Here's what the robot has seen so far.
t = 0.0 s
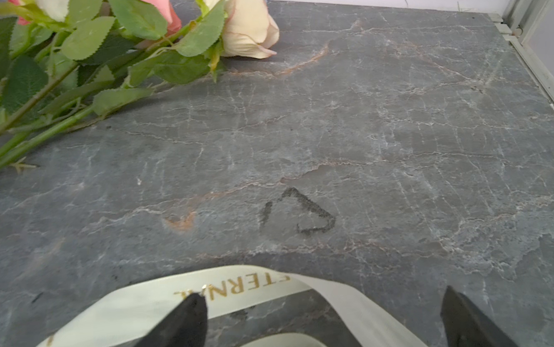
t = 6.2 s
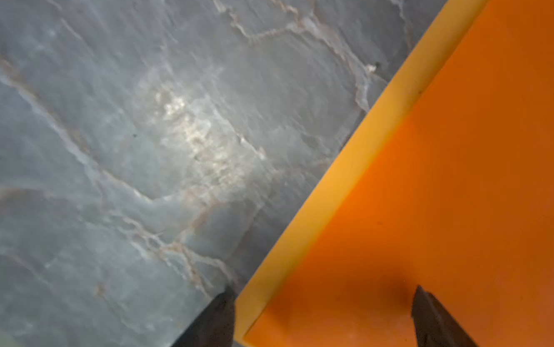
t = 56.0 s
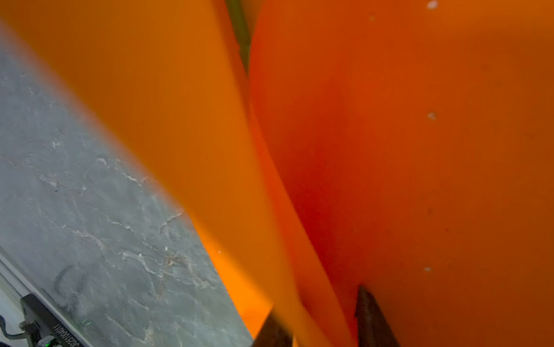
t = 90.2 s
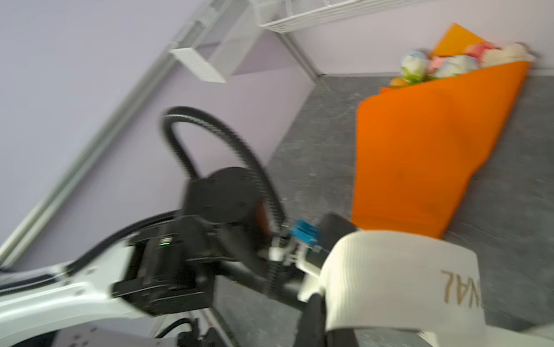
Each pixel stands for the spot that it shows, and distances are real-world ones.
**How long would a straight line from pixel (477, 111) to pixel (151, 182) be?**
771 millimetres.

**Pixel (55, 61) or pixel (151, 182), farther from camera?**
Pixel (151, 182).

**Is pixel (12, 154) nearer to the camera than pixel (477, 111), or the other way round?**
Pixel (477, 111).

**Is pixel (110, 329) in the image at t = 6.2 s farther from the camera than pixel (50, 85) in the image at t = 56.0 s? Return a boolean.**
False

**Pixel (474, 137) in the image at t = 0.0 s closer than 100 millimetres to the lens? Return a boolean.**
False

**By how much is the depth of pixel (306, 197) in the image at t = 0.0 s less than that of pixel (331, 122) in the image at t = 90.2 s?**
587 millimetres.

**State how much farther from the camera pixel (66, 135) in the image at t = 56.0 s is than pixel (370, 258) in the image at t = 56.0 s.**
131 millimetres.

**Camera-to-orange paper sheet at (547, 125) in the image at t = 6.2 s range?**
75 millimetres.

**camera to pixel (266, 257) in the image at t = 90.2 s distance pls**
258 millimetres.

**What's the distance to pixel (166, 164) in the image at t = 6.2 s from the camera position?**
93 millimetres.

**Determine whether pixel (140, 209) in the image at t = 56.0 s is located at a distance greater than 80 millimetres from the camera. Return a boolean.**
True

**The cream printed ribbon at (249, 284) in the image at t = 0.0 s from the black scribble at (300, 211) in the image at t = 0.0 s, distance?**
51 millimetres.

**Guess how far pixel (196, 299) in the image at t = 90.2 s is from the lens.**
296 millimetres.

